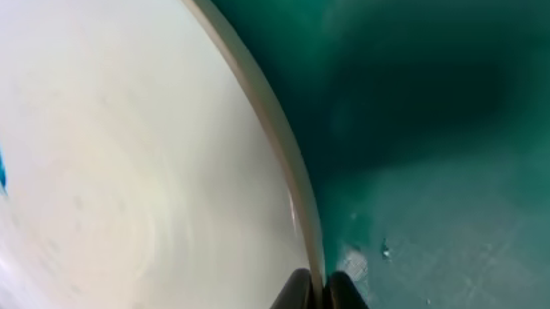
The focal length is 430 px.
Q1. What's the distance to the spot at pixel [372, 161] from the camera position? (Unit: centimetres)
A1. 12.1 centimetres

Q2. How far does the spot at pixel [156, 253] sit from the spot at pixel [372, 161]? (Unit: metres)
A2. 0.086 metres

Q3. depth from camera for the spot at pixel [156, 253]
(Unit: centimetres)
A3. 16.0 centimetres

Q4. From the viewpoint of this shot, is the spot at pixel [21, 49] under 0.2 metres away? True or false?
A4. true

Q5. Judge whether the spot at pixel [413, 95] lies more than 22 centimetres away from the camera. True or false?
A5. false

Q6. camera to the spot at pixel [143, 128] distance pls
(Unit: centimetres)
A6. 14.5 centimetres

